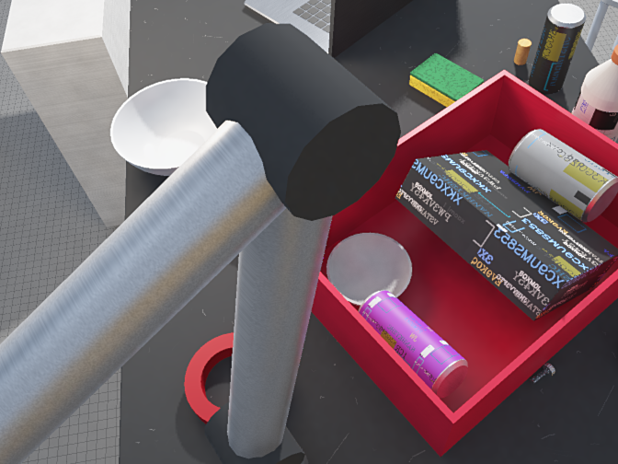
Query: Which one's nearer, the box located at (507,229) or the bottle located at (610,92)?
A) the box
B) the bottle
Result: A
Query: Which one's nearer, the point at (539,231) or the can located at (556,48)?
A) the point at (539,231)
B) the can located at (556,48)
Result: A
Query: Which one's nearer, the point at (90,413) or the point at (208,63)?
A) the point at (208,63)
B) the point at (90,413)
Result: A
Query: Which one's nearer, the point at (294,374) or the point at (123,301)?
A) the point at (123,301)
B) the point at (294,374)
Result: A
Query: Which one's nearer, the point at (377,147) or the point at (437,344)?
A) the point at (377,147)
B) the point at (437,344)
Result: A
